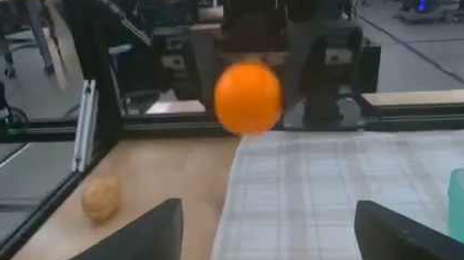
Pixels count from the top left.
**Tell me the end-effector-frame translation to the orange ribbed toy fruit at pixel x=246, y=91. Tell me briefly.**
Shift 0.2in left, 0.5in up and 6.3in forward.

